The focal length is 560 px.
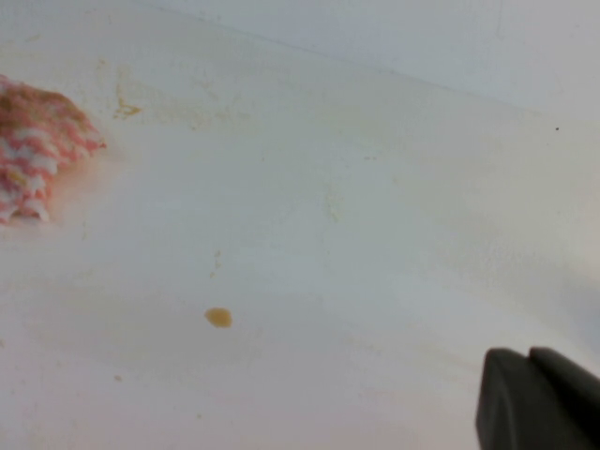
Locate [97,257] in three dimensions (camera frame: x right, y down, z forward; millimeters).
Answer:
(-105, 14, 305)

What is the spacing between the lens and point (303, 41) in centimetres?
56.7

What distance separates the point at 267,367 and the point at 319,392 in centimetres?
2.7

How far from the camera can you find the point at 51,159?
0.320m

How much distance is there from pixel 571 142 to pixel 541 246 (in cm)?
17.7

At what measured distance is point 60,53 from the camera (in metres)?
0.458

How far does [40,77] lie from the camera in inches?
16.84

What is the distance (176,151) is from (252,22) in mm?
233

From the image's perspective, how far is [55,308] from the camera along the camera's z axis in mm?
275

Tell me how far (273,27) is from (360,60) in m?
0.092

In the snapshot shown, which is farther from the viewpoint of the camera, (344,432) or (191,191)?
(191,191)

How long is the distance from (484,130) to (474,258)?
17.9 cm

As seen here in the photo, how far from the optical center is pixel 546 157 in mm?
494

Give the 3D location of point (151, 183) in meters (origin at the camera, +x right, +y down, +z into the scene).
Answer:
(-0.089, -0.031, 0.360)

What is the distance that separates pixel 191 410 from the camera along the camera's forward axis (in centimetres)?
25.2

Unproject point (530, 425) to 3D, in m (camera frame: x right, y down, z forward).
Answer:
(0.035, 0.029, 0.085)

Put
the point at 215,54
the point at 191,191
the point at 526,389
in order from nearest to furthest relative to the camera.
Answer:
the point at 526,389
the point at 191,191
the point at 215,54

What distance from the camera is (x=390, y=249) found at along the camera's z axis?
0.360m

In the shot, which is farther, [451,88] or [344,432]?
[451,88]

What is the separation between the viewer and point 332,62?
1.805 feet

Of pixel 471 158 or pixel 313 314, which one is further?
pixel 471 158

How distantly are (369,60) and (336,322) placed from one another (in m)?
0.346

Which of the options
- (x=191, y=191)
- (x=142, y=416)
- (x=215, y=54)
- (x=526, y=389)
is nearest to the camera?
(x=526, y=389)
